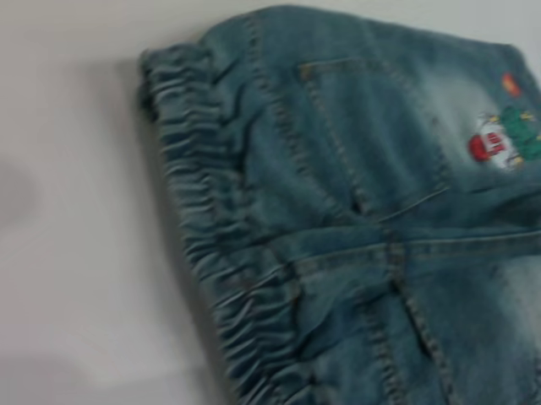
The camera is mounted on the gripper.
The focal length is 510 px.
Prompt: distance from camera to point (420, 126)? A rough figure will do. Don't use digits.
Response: Four hundred seventy-six millimetres

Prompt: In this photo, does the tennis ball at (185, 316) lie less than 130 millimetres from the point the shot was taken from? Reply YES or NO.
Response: Can't see any tennis ball

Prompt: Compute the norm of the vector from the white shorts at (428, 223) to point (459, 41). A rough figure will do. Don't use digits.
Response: White shorts not found

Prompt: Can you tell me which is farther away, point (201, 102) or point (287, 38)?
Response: Point (287, 38)

